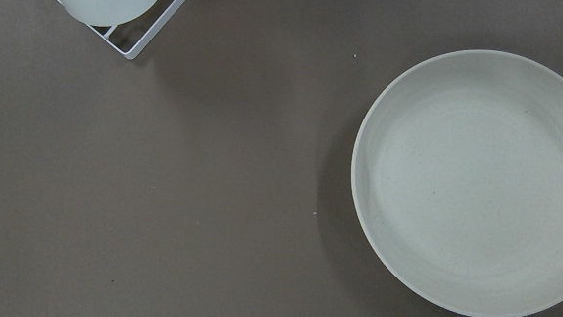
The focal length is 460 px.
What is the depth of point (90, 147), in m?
0.379
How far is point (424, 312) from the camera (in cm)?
35.2
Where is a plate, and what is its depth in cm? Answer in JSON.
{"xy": [458, 168], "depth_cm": 36.2}
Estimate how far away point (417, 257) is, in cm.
35.0
